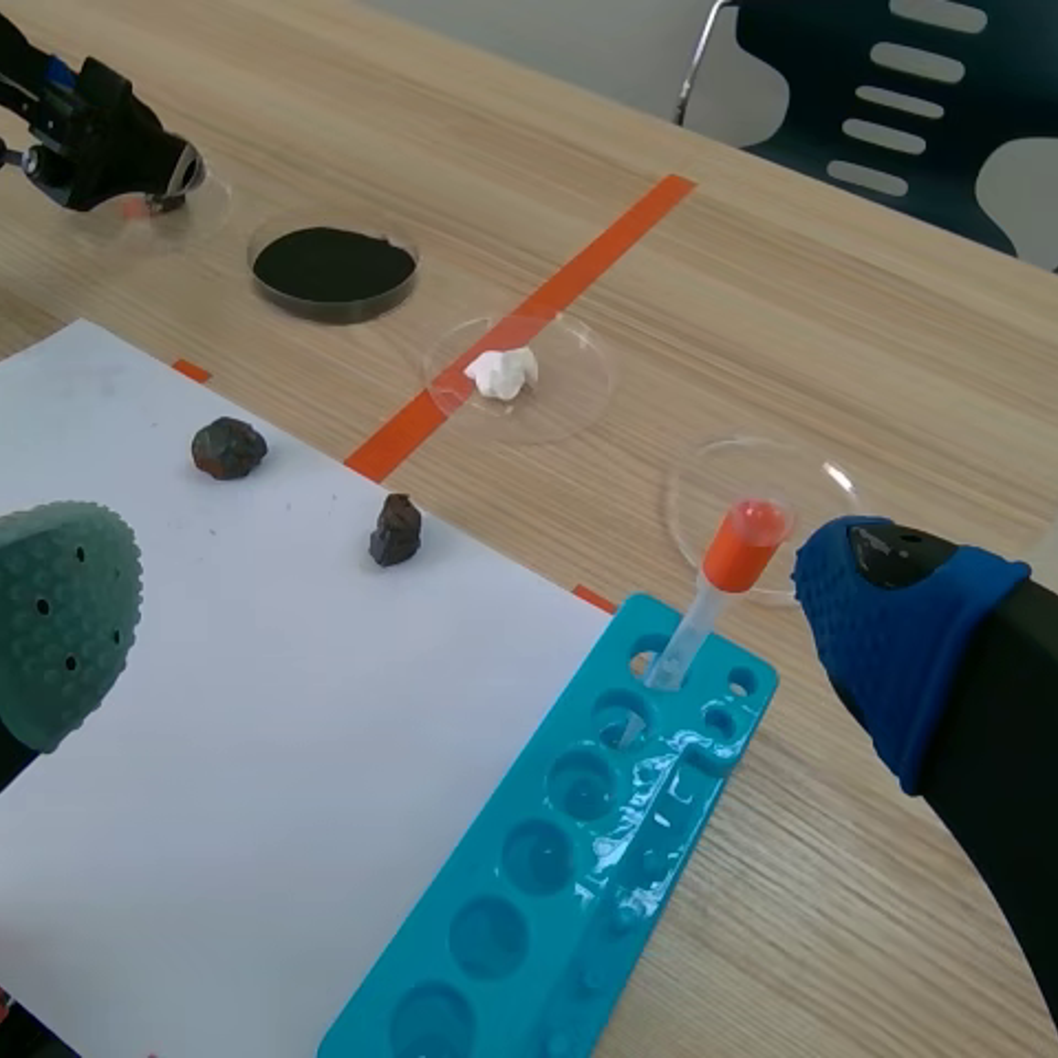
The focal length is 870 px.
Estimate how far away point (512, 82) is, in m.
0.62
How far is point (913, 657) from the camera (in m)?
0.09
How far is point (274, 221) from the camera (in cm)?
48.1
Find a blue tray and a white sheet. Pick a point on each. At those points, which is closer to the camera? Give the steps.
Blue tray: at (538, 904), depth: about 20.5 cm
White sheet: at (254, 684), depth: about 31.0 cm
Depths: 20.5 < 31.0
Closer: blue tray
